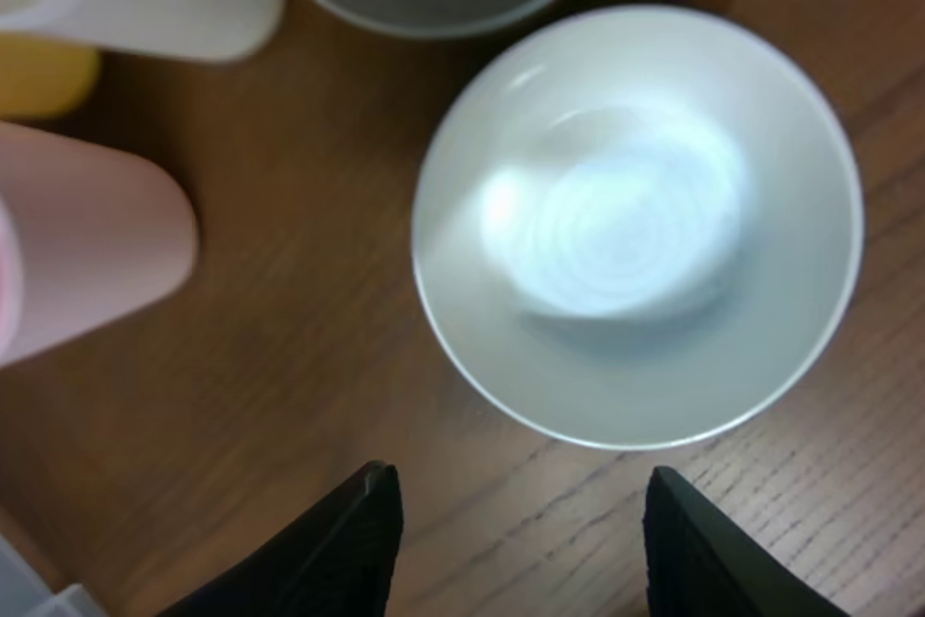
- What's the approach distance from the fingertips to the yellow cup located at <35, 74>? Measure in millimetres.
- About 131 mm.
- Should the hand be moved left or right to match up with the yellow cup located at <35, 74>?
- Left.
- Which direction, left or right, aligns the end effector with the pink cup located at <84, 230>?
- Left.
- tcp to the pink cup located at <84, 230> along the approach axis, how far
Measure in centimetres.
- About 8 cm.
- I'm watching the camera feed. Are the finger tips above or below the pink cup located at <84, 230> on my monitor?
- Below.
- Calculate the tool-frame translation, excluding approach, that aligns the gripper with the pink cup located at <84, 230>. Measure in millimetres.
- Left 123 mm, up 26 mm.
